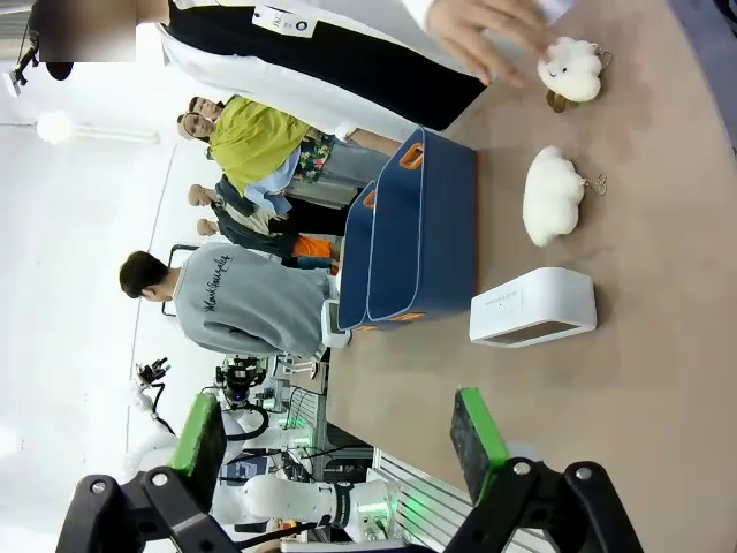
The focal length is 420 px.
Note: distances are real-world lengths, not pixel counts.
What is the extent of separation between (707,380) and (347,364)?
0.96 metres

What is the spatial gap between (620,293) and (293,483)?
94.9 centimetres

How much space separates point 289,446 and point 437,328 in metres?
1.75

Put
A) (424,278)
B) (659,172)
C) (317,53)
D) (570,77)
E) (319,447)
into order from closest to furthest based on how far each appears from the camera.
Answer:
1. (659,172)
2. (570,77)
3. (424,278)
4. (317,53)
5. (319,447)

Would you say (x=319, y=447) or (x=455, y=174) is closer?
(x=455, y=174)

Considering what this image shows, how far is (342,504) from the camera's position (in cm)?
101.4

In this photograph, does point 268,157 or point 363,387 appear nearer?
point 363,387

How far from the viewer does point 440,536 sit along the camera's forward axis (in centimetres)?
77.5

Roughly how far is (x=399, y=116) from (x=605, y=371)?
0.64 meters

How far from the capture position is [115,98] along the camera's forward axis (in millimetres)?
3655

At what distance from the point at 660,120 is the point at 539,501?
14.16 inches

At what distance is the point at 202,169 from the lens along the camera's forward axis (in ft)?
15.77

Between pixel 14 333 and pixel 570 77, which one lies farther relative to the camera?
pixel 14 333

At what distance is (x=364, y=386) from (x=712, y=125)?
0.86 m

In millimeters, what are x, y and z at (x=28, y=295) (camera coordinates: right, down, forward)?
(-3868, 127, 3597)

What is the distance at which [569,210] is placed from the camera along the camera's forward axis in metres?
0.37

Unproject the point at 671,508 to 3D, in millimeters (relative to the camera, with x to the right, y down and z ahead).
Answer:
(233, 173, 226)

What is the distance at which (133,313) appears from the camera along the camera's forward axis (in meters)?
4.08

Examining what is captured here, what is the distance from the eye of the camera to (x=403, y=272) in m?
0.73

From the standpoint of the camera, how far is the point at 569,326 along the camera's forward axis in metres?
0.35

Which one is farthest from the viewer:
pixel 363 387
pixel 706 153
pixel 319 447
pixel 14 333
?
pixel 14 333

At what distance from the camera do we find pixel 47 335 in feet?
11.87

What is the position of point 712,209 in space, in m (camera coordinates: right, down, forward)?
(0.265, -0.058, 0.241)
